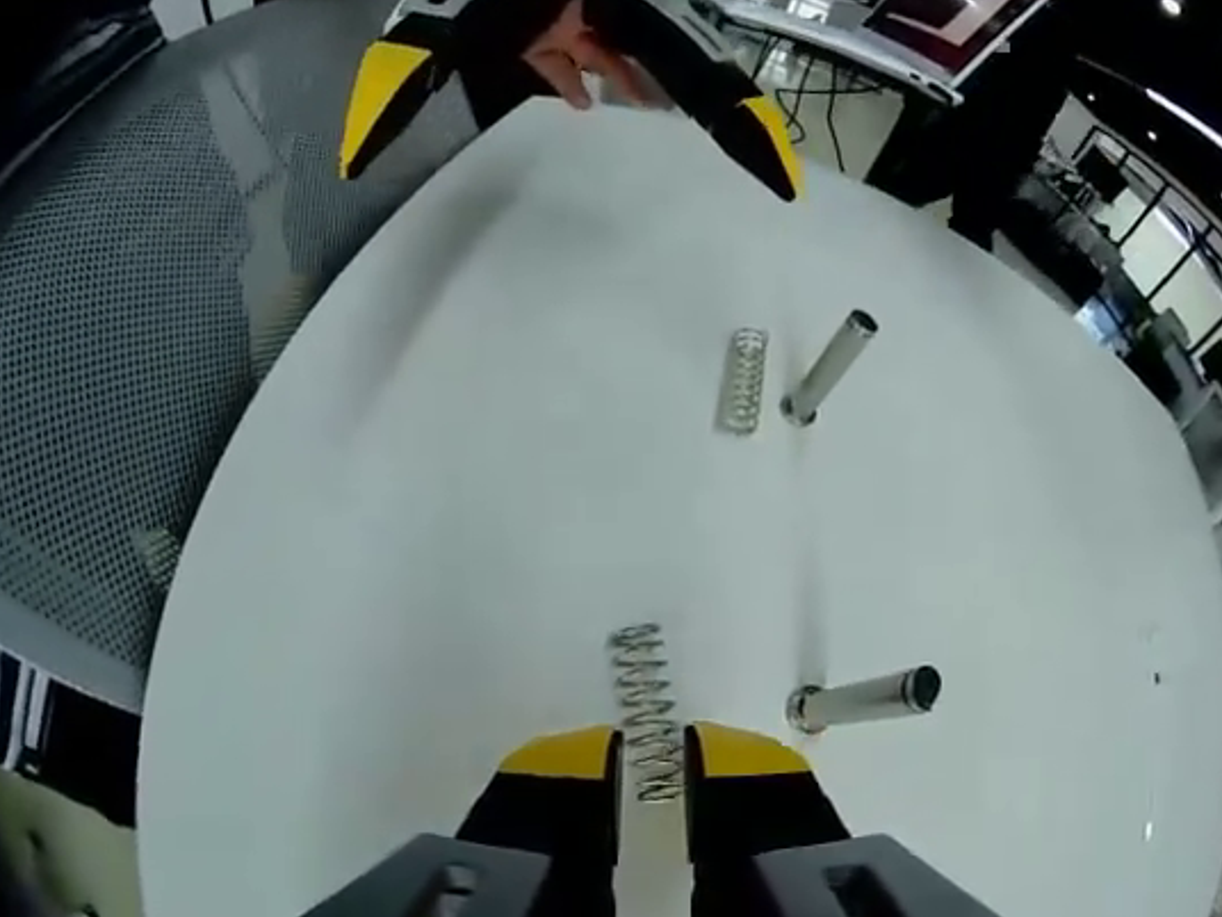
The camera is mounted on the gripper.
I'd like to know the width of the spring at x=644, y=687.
1.7 centimetres, roughly.

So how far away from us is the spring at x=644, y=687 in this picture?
Approximately 13.6 centimetres.

